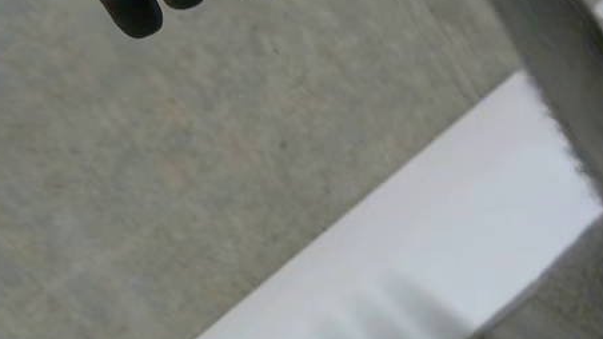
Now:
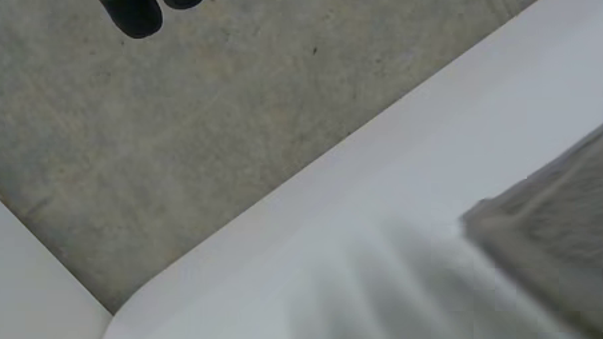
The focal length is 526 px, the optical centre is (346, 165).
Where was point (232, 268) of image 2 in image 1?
out of view
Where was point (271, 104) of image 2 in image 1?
[239, 205]
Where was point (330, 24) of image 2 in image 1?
[298, 118]
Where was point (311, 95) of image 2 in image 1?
[282, 192]
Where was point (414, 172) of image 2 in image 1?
[405, 287]
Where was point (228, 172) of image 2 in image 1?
[196, 282]
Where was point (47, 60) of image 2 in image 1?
out of view
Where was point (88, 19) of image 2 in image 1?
[36, 128]
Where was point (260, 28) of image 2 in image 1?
[225, 127]
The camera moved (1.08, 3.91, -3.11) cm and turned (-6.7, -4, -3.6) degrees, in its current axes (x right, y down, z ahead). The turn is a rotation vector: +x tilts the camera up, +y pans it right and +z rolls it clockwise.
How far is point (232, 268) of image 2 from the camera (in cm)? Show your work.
In image 1: out of view, so can't triangulate
Estimated depth ≈ 45.6 cm
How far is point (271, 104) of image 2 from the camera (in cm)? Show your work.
In image 1: (239, 205)
Lens distortion: small
Corrected for the turn = (239, 205) rotated by (6.7, 4, 3.6) degrees = (277, 138)
Disparity in y = 138 - 104 = 34 px
Pixels from centre = 138 - 165 = -27 px
Depth = (focal length * move down - pixels from centre * move ahead) / disparity = (526 * 3.91 - (-27) * (-3.11)) / 34 = (2056.66 - 83.97) / 34 = 1972.69 / 34 = 58.0 cm
